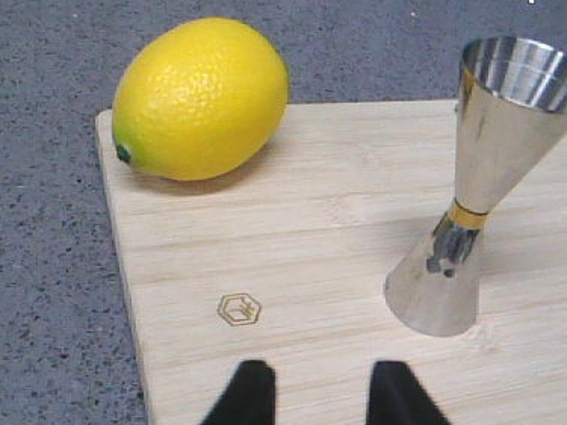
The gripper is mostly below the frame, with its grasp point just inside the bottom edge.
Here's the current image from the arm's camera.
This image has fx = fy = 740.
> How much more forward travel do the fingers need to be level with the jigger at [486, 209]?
16.0 cm
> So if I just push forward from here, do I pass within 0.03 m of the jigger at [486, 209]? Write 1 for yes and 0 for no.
0
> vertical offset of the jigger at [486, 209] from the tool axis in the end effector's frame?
2.8 cm down
